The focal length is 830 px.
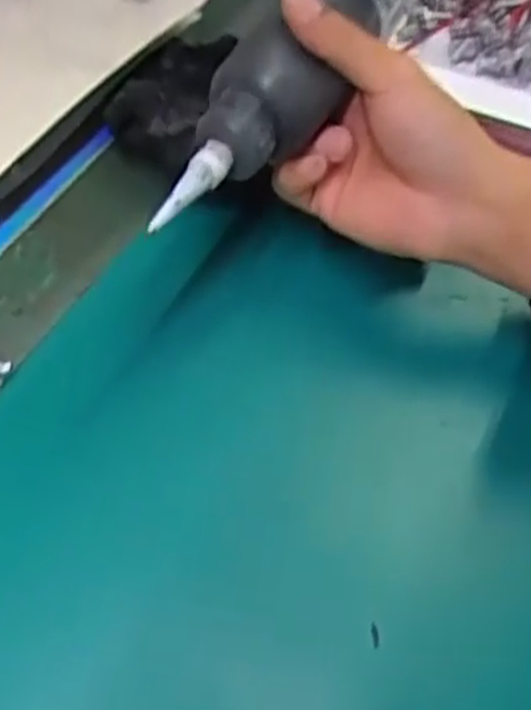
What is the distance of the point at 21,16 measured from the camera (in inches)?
17.74

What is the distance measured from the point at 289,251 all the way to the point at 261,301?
0.029 meters

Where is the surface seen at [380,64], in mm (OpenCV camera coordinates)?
(46, -115, 331)

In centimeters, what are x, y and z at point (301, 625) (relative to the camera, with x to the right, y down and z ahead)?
(1.7, 13.0, 40.0)

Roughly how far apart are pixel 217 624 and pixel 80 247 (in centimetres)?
19.7

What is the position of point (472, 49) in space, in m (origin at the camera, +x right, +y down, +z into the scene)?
(0.121, -0.179, 0.491)

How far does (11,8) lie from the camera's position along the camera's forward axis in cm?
45.7

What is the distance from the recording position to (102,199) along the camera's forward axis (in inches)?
17.33

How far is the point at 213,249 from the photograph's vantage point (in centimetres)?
39.4

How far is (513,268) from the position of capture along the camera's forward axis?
1.168ft

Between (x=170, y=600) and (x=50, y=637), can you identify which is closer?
(x=50, y=637)

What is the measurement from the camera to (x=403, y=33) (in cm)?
50.0

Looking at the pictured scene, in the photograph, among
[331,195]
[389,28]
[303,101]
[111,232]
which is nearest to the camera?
[303,101]

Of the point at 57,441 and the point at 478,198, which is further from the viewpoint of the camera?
the point at 57,441

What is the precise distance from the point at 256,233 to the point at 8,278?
124mm

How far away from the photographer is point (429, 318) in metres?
0.420

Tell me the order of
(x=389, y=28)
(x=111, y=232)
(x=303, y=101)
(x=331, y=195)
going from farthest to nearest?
1. (x=389, y=28)
2. (x=111, y=232)
3. (x=331, y=195)
4. (x=303, y=101)

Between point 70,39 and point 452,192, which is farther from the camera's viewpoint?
point 70,39

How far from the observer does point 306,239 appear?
1.308ft

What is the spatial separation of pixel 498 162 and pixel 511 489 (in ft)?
0.517

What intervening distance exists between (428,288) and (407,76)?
11.7 centimetres

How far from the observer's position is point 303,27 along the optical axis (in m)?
0.331

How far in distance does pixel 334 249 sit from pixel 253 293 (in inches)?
1.76
